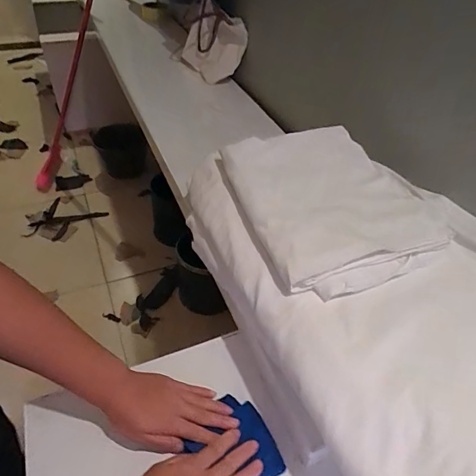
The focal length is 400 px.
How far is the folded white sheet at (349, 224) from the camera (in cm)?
56.9
